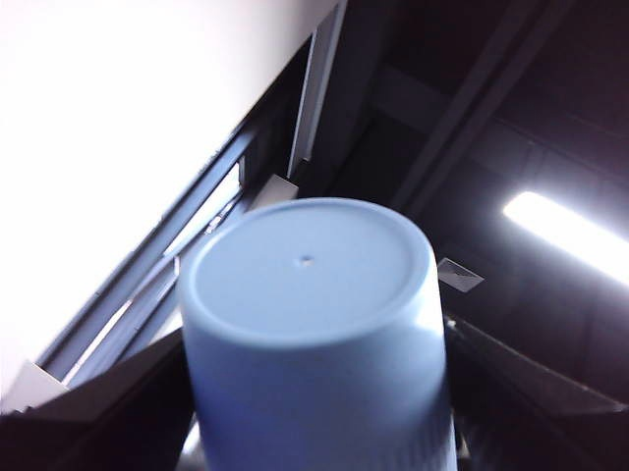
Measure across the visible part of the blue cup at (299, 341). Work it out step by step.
Actual size ≈ 5.5 cm
Edge pixels: (186, 353), (443, 328)
Apparent size = √((443 - 186)² + (353 - 328)²) = 258 px
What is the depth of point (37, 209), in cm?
95.5
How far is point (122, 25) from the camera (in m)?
0.933
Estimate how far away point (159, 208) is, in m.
1.407
